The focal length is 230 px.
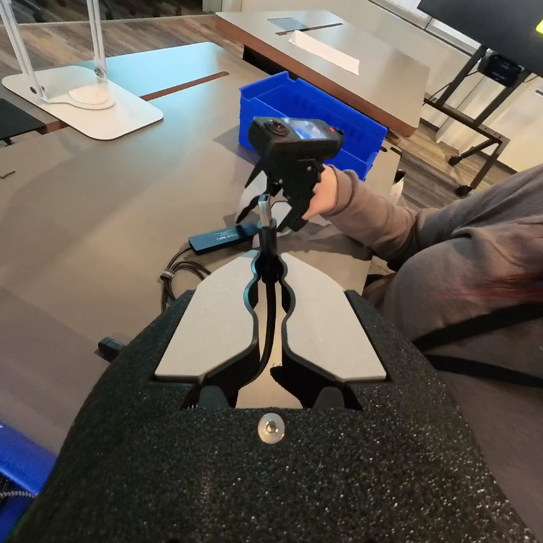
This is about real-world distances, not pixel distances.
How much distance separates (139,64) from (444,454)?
852mm

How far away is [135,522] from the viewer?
37 mm

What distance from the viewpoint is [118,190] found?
1.164 ft

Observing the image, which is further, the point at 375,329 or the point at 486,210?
the point at 486,210

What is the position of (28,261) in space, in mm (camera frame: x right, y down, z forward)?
(-284, -11, 266)

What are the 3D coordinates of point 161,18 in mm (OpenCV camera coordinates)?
(-1297, -2973, 2675)

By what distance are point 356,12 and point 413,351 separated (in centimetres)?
443.6

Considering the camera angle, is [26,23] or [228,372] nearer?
[228,372]

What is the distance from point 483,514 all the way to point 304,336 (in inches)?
1.88

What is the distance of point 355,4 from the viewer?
9.306ft

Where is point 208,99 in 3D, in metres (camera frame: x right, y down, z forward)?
(-0.161, -0.434, 0.577)

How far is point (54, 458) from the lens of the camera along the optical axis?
0.191 m

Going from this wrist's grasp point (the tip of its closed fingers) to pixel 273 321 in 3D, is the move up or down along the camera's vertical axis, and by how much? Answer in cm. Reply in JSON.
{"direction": "down", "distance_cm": 4.1}

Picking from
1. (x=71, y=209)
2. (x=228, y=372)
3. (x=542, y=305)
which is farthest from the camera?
(x=71, y=209)

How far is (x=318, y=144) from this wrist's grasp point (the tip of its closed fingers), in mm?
172

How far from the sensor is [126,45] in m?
2.080

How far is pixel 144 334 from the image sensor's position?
7.4 cm

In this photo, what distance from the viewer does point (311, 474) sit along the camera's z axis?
4.2 cm

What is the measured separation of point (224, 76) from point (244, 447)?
2.914 feet

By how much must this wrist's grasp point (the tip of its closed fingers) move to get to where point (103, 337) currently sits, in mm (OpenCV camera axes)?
(-182, 82, 105)

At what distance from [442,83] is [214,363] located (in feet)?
14.337

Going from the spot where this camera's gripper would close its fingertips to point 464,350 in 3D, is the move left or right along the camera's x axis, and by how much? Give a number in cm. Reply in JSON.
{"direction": "right", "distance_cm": 18.7}

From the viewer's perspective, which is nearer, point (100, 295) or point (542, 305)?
point (542, 305)

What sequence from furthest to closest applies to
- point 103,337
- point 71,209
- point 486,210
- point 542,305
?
point 71,209 → point 486,210 → point 103,337 → point 542,305

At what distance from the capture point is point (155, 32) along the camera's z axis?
7.917 feet

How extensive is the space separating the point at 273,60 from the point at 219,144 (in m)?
0.510

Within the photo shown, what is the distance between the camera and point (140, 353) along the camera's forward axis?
0.068 metres
